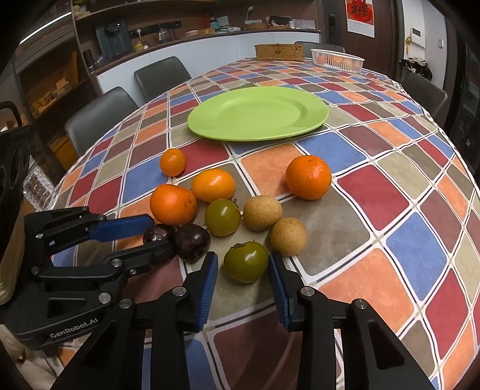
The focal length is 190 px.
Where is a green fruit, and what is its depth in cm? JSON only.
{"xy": [222, 217], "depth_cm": 13.2}
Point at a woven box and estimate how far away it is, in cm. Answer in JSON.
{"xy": [280, 51], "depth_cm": 67.4}
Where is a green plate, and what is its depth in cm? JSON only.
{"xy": [258, 113], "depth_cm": 26.7}
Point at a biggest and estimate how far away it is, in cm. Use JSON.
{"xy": [173, 205], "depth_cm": 13.3}
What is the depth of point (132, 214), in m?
0.178
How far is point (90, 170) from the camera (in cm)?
27.3
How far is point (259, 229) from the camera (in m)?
0.136
